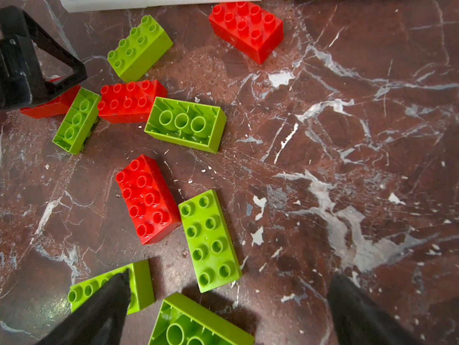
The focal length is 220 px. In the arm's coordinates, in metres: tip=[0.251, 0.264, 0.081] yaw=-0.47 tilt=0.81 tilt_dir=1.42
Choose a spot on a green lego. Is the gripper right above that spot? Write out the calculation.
Green lego: at (187, 123)
Where the gripper would land: (254, 261)
Gap right in the image ≈ -0.046 m
Gap up in the image ≈ 0.100 m
Image right, in the arm's axes = (cos(yaw), sin(yaw)) = (cos(-0.47), sin(-0.47)) = (0.892, -0.453)
Image up, in the arm's axes = (-sin(yaw), cos(yaw)) = (0.453, 0.892)
Move = gap right × image right + gap up × image up = -0.046 × (0.892, -0.453) + 0.100 × (0.453, 0.892) = (0.004, 0.110) m
New position = tip + move = (0.251, 0.264) + (0.004, 0.110) = (0.255, 0.374) m
Distance to move = √(0.004² + 0.110²) = 0.110 m
Lined up (within 0.02 m)? 0.110 ≥ 0.02, so no
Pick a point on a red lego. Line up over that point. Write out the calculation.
Red lego: at (147, 195)
Where the gripper would land: (254, 261)
Gap right in the image ≈ -0.079 m
Gap up in the image ≈ 0.046 m
Image right, in the arm's axes = (cos(yaw), sin(yaw)) = (cos(-0.47), sin(-0.47)) = (0.892, -0.453)
Image up, in the arm's axes = (-sin(yaw), cos(yaw)) = (0.453, 0.892)
Move = gap right × image right + gap up × image up = -0.079 × (0.892, -0.453) + 0.046 × (0.453, 0.892) = (-0.050, 0.077) m
New position = tip + move = (0.251, 0.264) + (-0.050, 0.077) = (0.201, 0.341) m
Distance to move = √((-0.050)² + 0.077²) = 0.092 m
Lined up before the move (within 0.02 m)? 0.092 ≥ 0.02, so no
